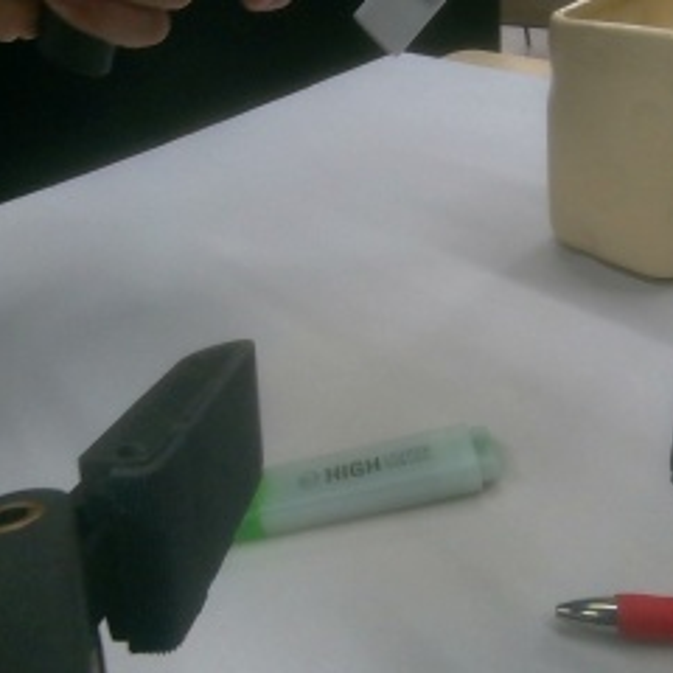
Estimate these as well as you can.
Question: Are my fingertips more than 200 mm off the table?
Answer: no

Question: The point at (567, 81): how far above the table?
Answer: Its height is 88 mm.

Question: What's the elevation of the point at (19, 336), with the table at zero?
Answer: Its height is 0 mm.

